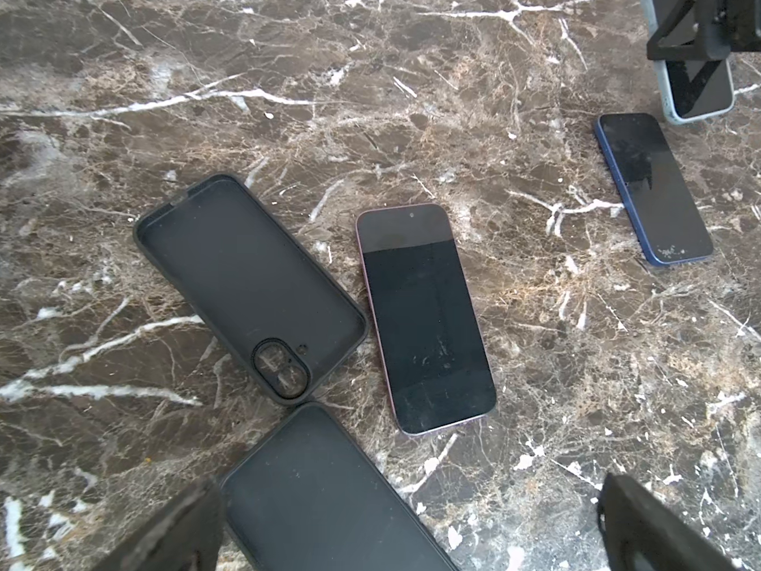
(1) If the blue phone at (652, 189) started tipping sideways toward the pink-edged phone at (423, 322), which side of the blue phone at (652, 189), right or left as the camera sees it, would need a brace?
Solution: Left
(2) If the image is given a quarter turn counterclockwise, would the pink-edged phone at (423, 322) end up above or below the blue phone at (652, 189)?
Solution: Below
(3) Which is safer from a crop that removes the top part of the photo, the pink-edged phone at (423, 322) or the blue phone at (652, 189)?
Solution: The pink-edged phone
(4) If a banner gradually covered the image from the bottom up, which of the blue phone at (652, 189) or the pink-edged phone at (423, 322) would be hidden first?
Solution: The pink-edged phone
